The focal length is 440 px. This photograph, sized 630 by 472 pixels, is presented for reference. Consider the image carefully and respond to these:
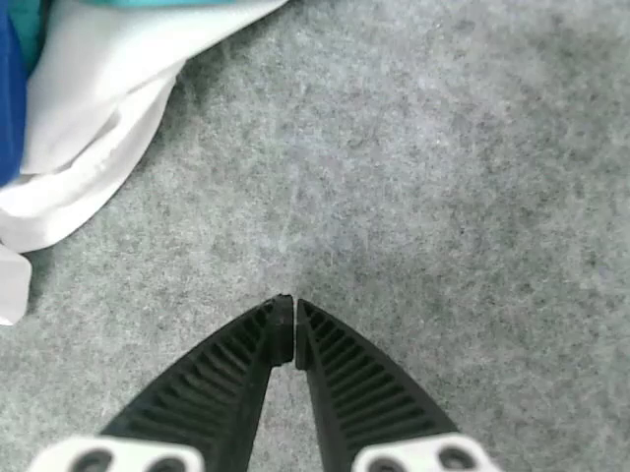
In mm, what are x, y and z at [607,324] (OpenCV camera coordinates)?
(83, 26, 130)

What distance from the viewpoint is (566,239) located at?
13.3 cm

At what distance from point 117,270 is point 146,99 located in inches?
2.15

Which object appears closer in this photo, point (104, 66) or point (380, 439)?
point (380, 439)

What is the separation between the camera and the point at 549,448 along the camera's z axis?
0.422 feet

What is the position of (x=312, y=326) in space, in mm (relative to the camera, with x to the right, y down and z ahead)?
(-3, 24, 118)

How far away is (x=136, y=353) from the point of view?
141 millimetres

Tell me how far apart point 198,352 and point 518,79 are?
122mm

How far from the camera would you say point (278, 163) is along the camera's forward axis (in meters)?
0.142

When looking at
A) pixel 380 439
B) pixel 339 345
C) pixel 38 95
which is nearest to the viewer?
pixel 380 439

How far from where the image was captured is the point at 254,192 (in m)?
0.142

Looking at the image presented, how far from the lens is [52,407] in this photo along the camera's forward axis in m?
0.141

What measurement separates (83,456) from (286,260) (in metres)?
0.081

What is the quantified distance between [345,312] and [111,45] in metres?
0.103

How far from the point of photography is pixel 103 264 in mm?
144

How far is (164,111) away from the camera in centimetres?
14.7

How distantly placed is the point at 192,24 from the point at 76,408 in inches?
4.86

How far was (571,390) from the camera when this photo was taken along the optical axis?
130 millimetres

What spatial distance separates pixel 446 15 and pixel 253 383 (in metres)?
0.125

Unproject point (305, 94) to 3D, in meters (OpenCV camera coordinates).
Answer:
(-0.006, -0.046, 0.144)

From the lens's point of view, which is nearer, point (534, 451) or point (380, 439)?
point (380, 439)

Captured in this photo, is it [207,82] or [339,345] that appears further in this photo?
[207,82]

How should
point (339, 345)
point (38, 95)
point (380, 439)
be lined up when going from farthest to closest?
point (38, 95) → point (339, 345) → point (380, 439)
